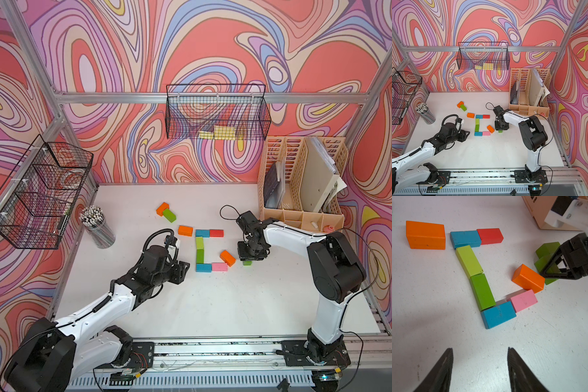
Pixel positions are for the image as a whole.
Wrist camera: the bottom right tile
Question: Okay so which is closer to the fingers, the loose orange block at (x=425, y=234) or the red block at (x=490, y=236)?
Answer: the loose orange block

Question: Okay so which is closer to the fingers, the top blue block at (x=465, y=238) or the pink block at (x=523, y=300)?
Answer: the pink block

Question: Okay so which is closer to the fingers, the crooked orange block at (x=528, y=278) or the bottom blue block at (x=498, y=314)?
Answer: the bottom blue block

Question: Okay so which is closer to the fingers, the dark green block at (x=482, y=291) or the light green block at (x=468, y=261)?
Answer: the dark green block

